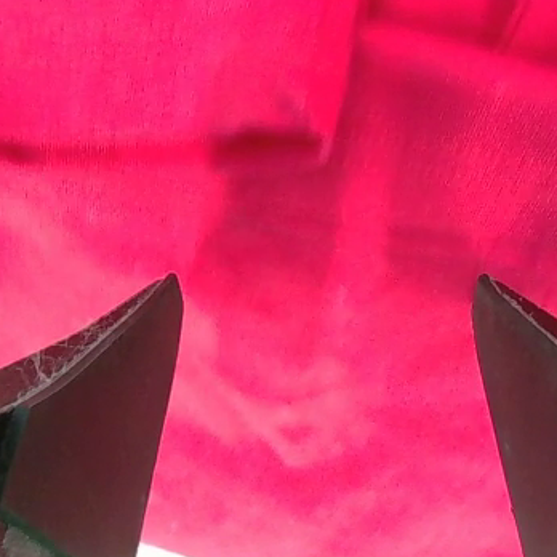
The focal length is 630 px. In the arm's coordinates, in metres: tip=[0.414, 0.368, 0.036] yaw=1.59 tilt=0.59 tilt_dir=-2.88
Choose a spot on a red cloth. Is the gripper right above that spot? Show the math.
Red cloth: at (327, 71)
Spot straight below the gripper: (332, 277)
Gap right in the image ~ 0.001 m
Gap up in the image ~ 0.053 m
Image right, in the arm's axes = (cos(yaw), sin(yaw)) = (cos(1.59), sin(1.59)) = (-0.019, 1.000)
Image up, in the arm's axes = (-sin(yaw), cos(yaw)) = (-1.000, -0.019)
Move = gap right * image right + gap up * image up = 0.001 * (-0.019, 1.000) + 0.053 * (-1.000, -0.019) = (-0.053, 0.000) m
Target = tip + move = (0.414, 0.368) + (-0.053, 0.000) = (0.361, 0.368) m
Length of the move = sqrt((-0.053)**2 + 0.000**2) = 0.053 m
Lined up (within 0.02 m)? 0.053 >= 0.02, so no
